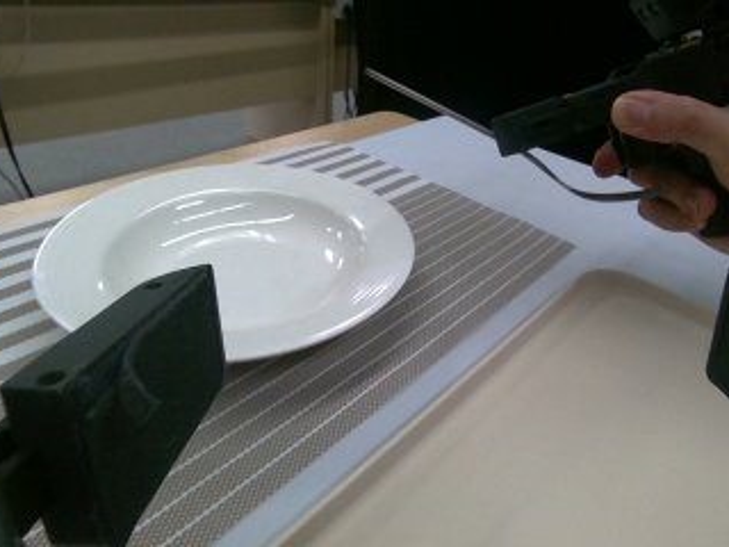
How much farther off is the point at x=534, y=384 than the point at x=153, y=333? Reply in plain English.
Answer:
The distance from the camera to the point at x=534, y=384 exceeds that to the point at x=153, y=333 by 190 millimeters.
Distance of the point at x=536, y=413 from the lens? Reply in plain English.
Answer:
The z-distance from the camera to the point at x=536, y=413 is 245 millimeters.
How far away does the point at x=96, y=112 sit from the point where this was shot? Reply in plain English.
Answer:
The camera sees the point at x=96, y=112 at a depth of 1436 millimeters.
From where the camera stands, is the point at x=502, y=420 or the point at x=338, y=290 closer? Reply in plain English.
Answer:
Comparing the point at x=502, y=420 and the point at x=338, y=290, the smaller distance from the camera belongs to the point at x=502, y=420.
